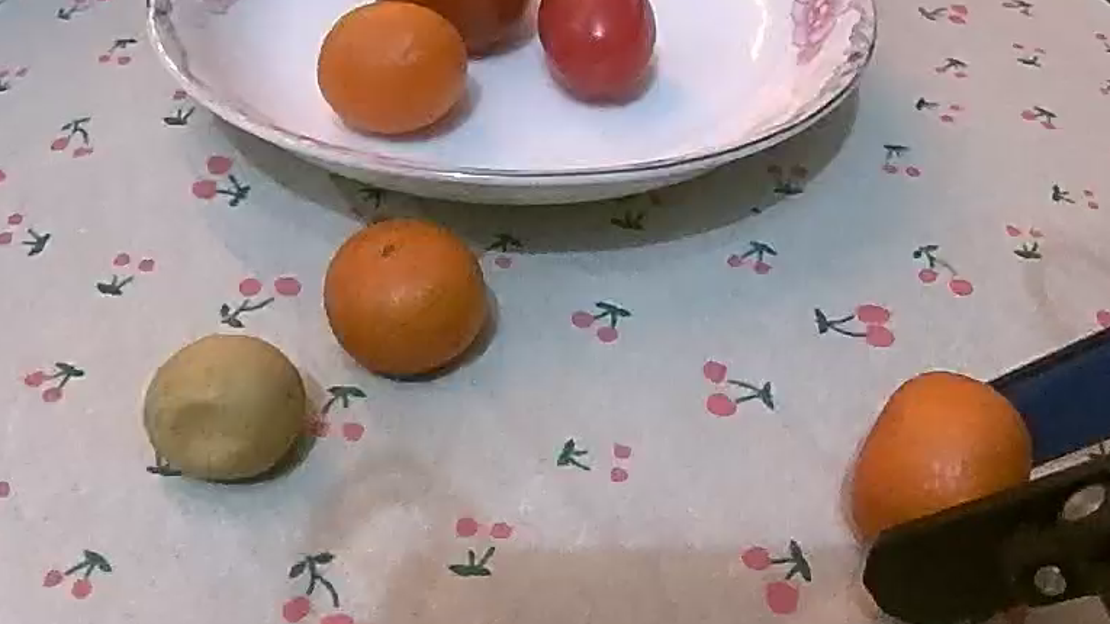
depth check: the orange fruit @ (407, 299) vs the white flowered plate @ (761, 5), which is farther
The white flowered plate.

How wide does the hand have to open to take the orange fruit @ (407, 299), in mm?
30 millimetres.

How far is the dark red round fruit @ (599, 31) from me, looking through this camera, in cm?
24.3 centimetres.

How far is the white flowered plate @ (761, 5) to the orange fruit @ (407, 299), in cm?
15.2 centimetres.

